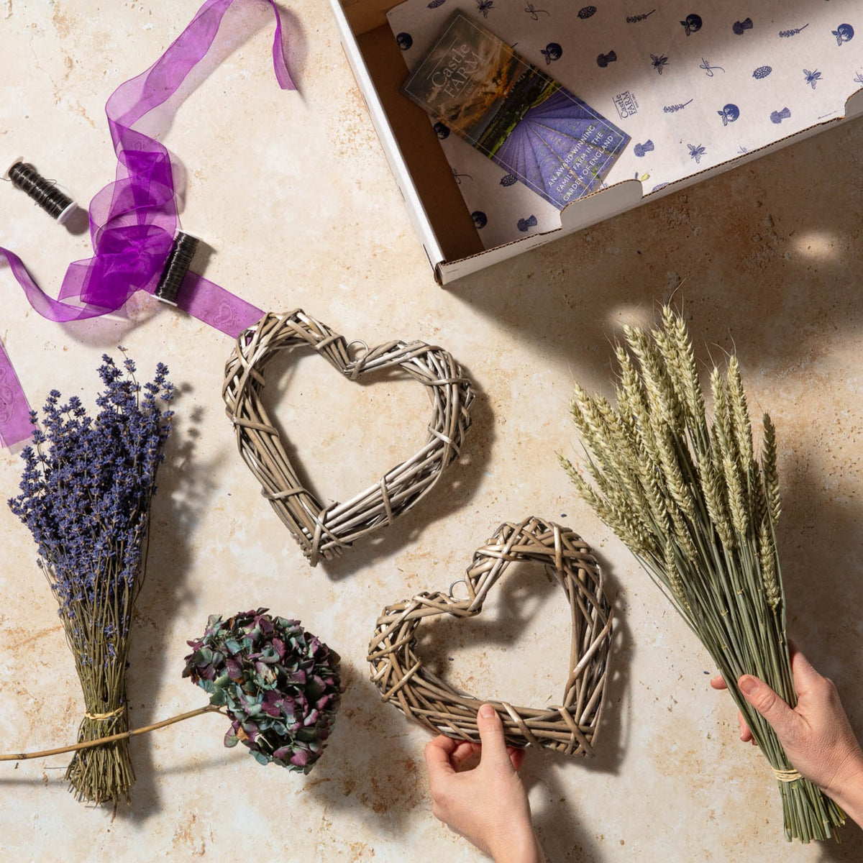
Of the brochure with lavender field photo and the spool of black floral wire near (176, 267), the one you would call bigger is the brochure with lavender field photo.
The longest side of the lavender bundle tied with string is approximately 0.41 m.
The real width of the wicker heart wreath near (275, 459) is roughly 0.22 m.
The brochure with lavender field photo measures 0.10 m across.
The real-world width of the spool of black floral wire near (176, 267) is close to 0.02 m.
